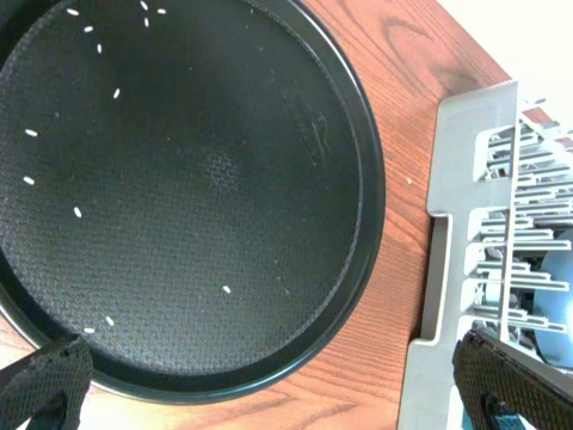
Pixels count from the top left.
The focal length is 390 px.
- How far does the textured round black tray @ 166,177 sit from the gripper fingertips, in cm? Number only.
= 23.0
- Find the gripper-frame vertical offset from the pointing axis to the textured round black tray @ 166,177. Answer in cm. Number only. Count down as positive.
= 3.3
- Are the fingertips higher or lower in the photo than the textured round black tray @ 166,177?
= lower
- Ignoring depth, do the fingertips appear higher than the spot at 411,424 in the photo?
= yes
